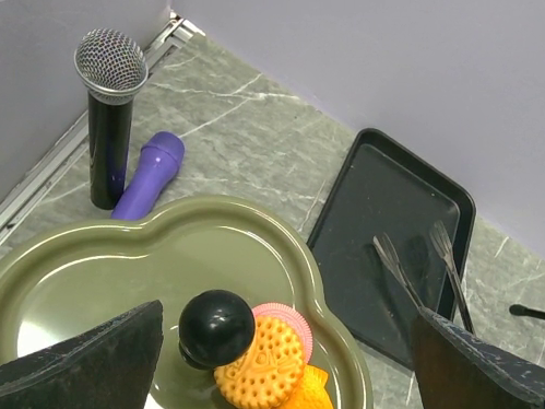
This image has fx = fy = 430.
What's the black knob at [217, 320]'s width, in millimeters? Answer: Around 29 mm, I'd say.
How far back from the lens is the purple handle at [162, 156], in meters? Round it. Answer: Roughly 0.50 m from the viewpoint.
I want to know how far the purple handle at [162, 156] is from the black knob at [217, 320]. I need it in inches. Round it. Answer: Approximately 16 in.
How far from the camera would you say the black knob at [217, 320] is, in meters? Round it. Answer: Roughly 0.16 m.
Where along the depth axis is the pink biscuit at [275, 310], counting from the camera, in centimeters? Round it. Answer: I'd estimate 25 cm.
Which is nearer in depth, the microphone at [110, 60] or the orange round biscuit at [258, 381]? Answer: Should be the orange round biscuit.
